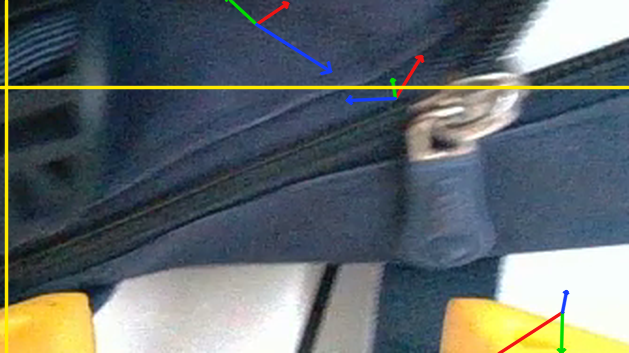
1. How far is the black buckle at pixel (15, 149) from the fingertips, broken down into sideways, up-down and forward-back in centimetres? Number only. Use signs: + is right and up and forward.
-3.8, 1.2, 2.5
